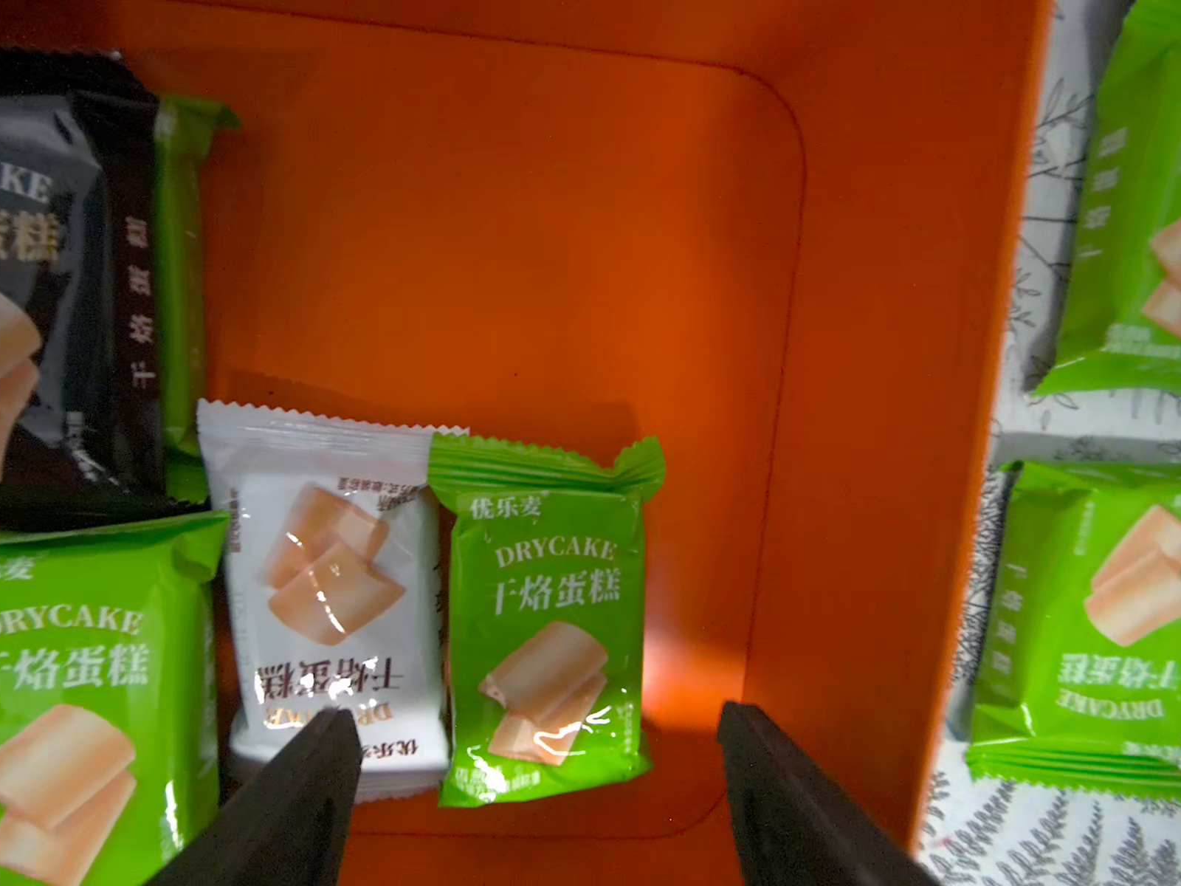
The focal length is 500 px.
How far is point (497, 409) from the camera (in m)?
0.12
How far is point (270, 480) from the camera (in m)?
0.10
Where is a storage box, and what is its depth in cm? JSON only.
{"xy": [582, 226], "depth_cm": 11.9}
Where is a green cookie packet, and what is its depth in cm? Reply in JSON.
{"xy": [547, 537], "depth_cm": 11.2}
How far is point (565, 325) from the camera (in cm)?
12.2
